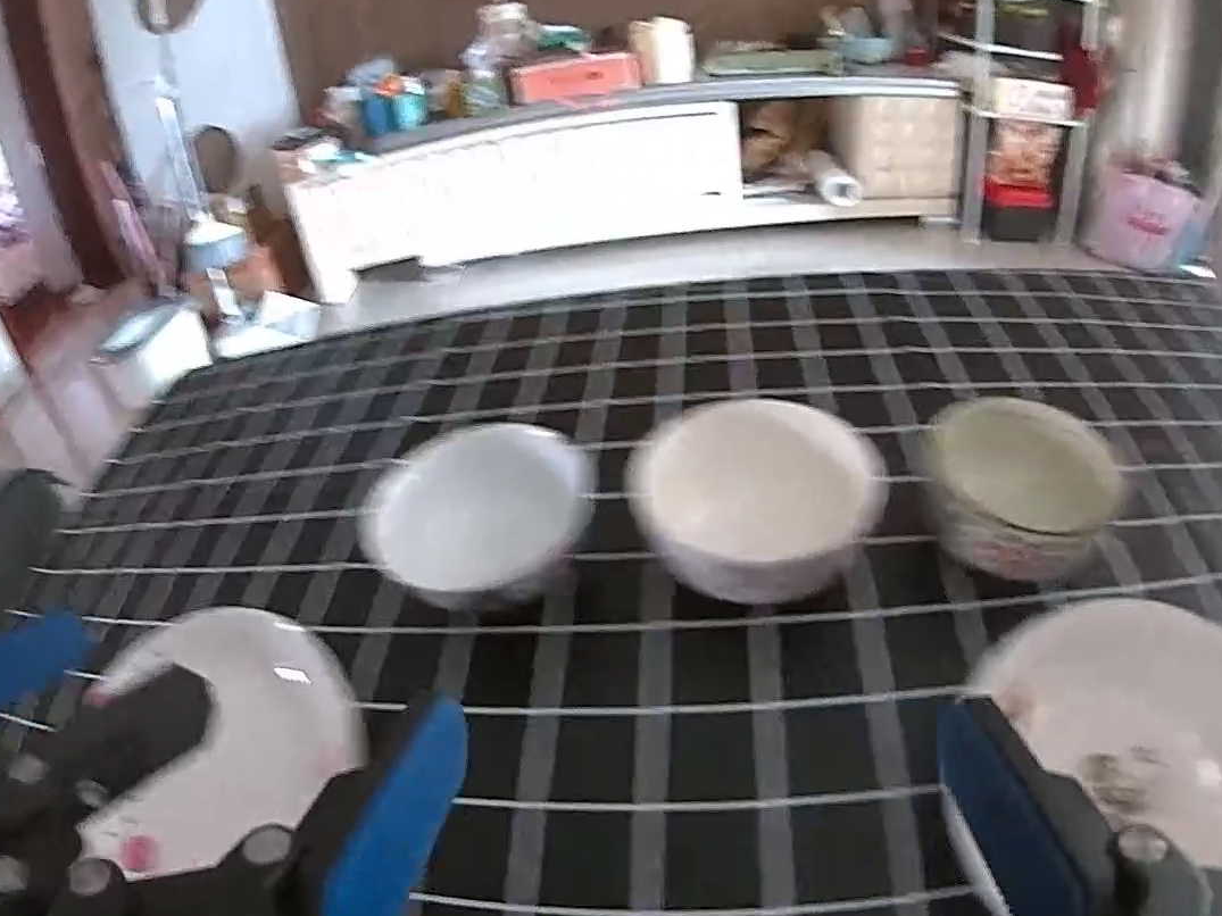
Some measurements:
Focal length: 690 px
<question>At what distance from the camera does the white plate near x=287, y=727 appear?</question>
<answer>287 mm</answer>
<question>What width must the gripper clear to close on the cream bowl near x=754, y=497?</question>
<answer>116 mm</answer>
